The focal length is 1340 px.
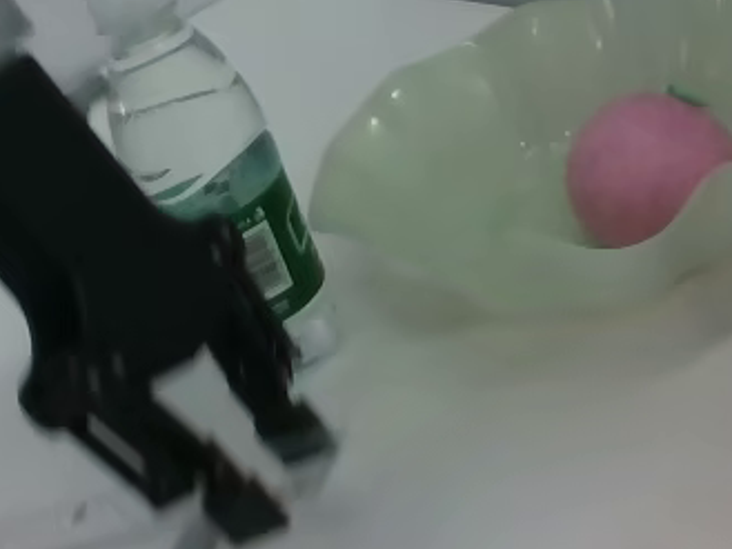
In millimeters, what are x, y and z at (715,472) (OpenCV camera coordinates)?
(107, 61, 435)

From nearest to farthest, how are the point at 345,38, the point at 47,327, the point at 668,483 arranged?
1. the point at 47,327
2. the point at 668,483
3. the point at 345,38

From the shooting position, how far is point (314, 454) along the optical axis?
42.7 cm

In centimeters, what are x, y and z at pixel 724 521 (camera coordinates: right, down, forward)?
(10.5, 7.3, 41.7)

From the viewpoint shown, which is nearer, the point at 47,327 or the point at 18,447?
the point at 47,327

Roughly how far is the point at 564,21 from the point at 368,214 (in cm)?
14.0

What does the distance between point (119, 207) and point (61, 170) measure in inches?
0.76

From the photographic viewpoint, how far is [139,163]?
1.654 ft

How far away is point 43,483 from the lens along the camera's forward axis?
0.541 metres

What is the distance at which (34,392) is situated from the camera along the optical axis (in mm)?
366

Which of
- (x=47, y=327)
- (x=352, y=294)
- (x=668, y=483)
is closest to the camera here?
(x=47, y=327)

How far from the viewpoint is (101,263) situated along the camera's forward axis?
357 mm

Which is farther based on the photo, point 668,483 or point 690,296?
point 690,296

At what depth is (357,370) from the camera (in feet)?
1.770

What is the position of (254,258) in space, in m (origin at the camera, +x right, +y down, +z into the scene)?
(-0.043, -0.006, 0.516)

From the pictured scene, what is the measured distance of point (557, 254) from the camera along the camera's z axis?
1.525 ft

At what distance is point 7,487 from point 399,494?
0.578ft

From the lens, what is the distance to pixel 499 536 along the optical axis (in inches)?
17.31

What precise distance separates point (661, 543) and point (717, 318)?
110 millimetres

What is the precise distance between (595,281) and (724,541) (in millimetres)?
103

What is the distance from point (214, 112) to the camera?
0.498 m

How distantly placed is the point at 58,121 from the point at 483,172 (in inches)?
11.66
